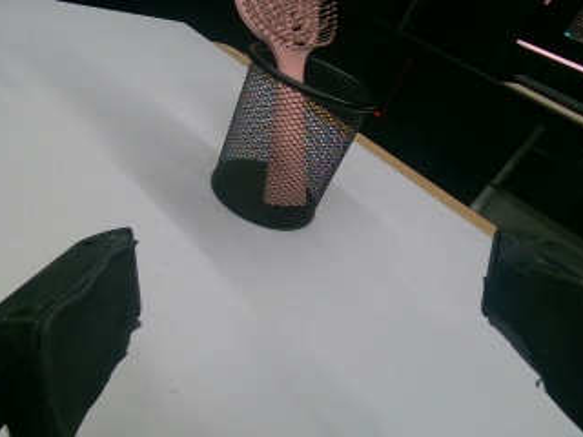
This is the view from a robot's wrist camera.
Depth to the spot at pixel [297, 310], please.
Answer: 22.0cm
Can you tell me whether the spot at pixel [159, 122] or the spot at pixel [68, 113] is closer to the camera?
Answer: The spot at pixel [68, 113]
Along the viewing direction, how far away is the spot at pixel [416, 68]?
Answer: 171.8cm
